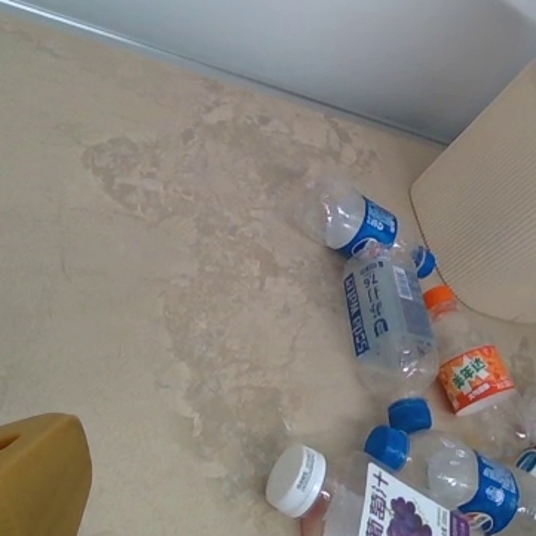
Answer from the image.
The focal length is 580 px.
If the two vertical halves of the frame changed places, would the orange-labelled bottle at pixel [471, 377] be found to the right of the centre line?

no

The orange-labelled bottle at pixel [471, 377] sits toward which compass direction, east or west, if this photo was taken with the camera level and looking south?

west

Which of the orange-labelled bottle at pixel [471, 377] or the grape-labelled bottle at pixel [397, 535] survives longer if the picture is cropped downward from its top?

the grape-labelled bottle

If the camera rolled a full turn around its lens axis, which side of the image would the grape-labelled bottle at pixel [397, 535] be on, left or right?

right

